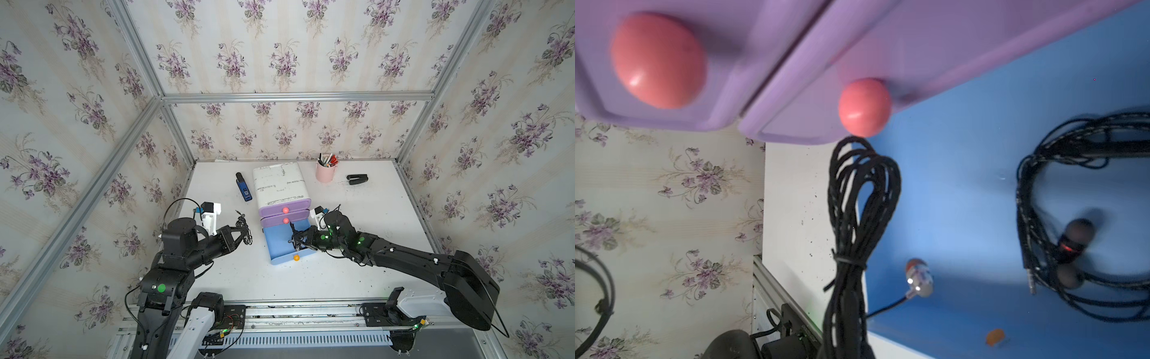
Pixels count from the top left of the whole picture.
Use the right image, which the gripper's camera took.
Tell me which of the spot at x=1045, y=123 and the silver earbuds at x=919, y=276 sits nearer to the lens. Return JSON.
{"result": "spot at x=1045, y=123"}
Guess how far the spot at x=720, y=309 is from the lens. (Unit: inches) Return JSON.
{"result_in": 23.9}
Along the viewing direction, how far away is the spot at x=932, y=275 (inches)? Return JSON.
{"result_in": 8.7}
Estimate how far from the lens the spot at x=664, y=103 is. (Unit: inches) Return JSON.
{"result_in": 2.7}
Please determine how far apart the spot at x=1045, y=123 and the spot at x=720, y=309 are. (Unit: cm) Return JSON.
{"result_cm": 70.0}
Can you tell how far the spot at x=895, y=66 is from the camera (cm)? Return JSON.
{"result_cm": 9.9}
